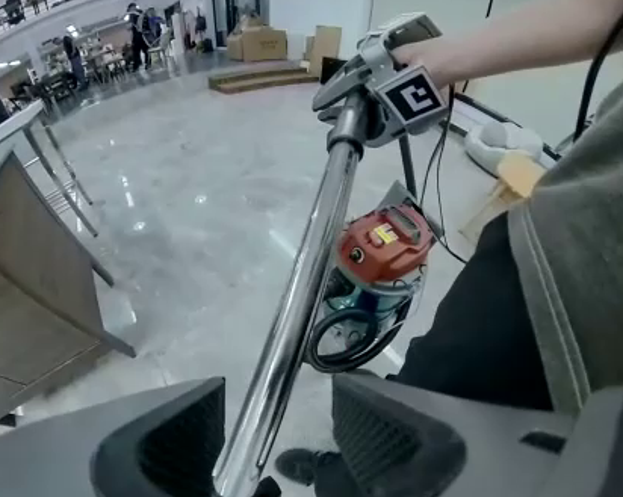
1. Tell me the distance from the viewpoint to the spot at pixel (253, 266).
[A] 102 cm [B] 176 cm
[A]
2. Is the spot at pixel (425, 198) less than 97 cm away from where the picture was taken?
[A] No [B] Yes
[A]
3. Is the spot at pixel (350, 236) less than 32 cm out from the lens?
[A] Yes [B] No
[B]
4. The spot at pixel (82, 396) — depth?
[A] 35 cm [B] 51 cm [C] 25 cm [D] 73 cm
[B]
5. Determine whether the spot at pixel (153, 92) is located at a distance greater than 410 cm from the camera.
[A] Yes [B] No
[B]
6. Distance, the spot at pixel (82, 396) to the spot at pixel (153, 92)?
[A] 376 cm [B] 183 cm
[A]
7. Determine whether the spot at pixel (235, 111) is positioned farther from the camera than the spot at pixel (141, 328).
[A] No [B] Yes
[B]
8. The spot at pixel (141, 328) from the spot at pixel (350, 236), distance?
[A] 257 cm [B] 438 cm [C] 88 cm [D] 151 cm
[C]
